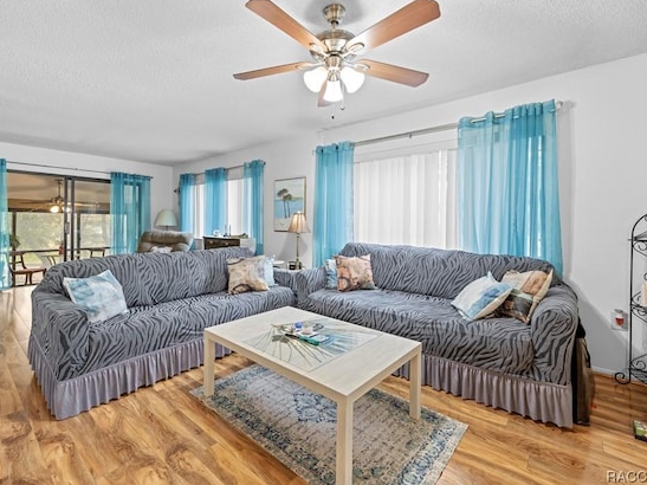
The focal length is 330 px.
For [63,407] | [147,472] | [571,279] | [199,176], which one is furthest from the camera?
[199,176]

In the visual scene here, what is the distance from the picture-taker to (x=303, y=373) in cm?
157

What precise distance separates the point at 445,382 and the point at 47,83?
4.01 meters

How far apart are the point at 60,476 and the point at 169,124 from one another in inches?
144

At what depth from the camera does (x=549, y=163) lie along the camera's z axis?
2701 mm

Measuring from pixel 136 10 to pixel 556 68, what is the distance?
2.98 meters

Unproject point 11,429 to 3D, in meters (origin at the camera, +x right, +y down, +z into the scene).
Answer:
(-1.71, 1.03, 1.76)

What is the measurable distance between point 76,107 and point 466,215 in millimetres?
4142

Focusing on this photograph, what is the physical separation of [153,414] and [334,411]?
1094 millimetres

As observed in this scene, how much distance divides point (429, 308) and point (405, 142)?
1885 mm

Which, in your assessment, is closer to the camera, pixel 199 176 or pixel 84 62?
pixel 84 62

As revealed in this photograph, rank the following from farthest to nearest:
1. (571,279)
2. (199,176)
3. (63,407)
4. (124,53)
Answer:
(199,176) > (571,279) > (124,53) > (63,407)

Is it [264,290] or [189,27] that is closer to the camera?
[189,27]

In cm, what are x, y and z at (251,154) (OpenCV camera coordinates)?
(-118, -144, 526)

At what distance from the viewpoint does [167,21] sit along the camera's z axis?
193 cm

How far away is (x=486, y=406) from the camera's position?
211 cm

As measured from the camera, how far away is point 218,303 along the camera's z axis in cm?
276

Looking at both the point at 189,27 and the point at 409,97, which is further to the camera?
the point at 409,97

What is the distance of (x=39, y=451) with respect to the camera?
1.61 m

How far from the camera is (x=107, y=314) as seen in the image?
2.25m

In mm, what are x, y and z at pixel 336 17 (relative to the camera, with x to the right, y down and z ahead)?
(70, -1253, 1799)

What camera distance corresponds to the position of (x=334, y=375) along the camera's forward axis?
61.2 inches

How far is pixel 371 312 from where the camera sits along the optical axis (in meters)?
2.62
